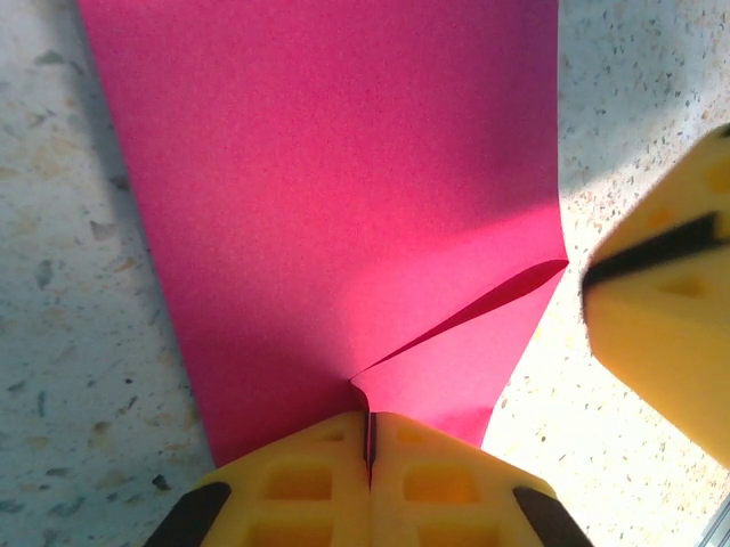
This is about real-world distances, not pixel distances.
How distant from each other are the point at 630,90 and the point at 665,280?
3.22 inches

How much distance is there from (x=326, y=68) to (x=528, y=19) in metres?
0.051

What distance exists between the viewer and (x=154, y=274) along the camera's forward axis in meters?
0.066

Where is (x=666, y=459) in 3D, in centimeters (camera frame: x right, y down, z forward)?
(13.4, 8.3, 19.5)

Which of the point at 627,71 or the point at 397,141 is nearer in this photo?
the point at 397,141

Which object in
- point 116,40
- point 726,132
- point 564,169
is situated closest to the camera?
point 116,40

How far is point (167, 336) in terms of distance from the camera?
0.227 ft

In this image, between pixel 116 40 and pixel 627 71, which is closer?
pixel 116 40

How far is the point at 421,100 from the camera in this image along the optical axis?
8.5 centimetres

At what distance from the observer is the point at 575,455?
0.489ft

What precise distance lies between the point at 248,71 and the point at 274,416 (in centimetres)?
5.9

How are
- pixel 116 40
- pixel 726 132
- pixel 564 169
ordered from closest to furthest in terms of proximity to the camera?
pixel 116 40, pixel 726 132, pixel 564 169

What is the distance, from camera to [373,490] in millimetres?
60

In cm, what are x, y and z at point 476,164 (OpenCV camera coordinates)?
(2.4, -2.3, 9.6)

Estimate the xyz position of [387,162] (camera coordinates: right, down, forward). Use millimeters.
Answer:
(4, -21, 84)

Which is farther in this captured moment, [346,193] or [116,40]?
[346,193]

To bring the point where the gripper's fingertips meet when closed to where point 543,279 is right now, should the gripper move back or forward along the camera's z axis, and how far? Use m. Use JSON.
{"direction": "forward", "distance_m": 0.024}

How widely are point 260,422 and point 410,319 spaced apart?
3.6 cm

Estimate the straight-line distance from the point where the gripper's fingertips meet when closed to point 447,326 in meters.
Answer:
0.029

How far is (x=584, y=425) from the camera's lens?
0.148 metres

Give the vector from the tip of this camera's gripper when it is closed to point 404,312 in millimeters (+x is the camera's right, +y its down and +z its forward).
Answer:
(7, -26, 1)

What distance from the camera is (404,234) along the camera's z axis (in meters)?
0.089

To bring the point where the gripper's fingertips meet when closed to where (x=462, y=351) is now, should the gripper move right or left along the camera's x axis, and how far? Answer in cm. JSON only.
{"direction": "right", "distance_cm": 2.2}

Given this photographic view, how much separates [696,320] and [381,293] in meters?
0.051

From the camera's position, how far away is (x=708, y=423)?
0.063 metres

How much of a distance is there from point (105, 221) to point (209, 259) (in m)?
0.015

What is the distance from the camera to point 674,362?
0.206ft
